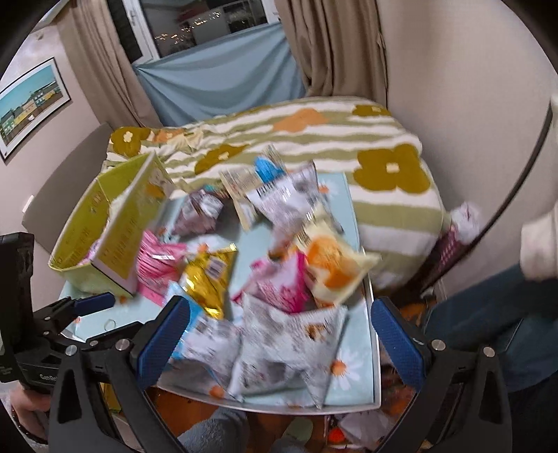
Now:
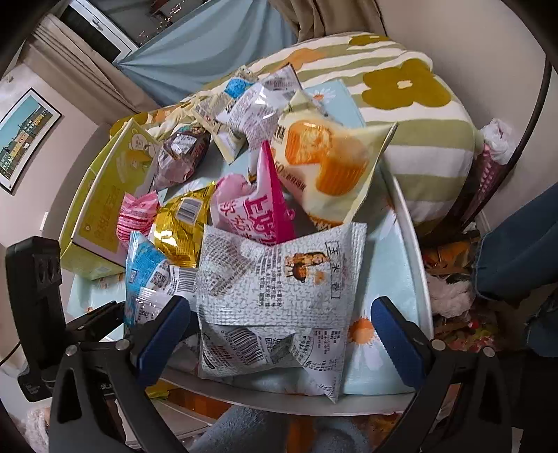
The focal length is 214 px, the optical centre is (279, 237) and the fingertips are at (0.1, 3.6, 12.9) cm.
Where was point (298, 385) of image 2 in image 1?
[295, 400]
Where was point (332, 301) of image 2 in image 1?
[326, 351]
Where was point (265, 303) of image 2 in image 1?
[295, 350]
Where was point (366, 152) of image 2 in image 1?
[359, 271]
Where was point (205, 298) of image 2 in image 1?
[257, 345]
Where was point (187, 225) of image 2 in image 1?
[213, 281]
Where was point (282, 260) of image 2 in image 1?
[302, 327]
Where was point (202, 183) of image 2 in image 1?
[220, 242]
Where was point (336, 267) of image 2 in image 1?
[329, 332]
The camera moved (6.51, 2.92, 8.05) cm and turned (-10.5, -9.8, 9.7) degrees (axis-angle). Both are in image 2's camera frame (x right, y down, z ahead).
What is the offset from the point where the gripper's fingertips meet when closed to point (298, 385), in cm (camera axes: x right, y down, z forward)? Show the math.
In image 1: (295, 400)
Lens distortion: too large to triangulate
Depth ≈ 12.5 cm
Right of the camera ≈ 1.3 cm
Down from the camera ≈ 10.5 cm
From the fingertips = (right, down, depth) − fingertips = (1.3, 10.5, 12.5) − (0.1, 3.6, 12.9) = (1.2, 6.9, -0.4) cm
Is that point where the fingertips would close? no
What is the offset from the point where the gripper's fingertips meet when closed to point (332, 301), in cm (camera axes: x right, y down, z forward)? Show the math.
In image 1: (326, 351)
Lens distortion: too large to triangulate
Depth ≈ 11.0 cm
Right of the camera ≈ 2.9 cm
Down from the camera ≈ 3.5 cm
From the fingertips = (right, down, depth) − fingertips = (2.9, 3.5, 11.0) − (0.1, 3.6, 12.9) = (2.8, -0.1, -1.9) cm
Is that point where the fingertips would close? maybe
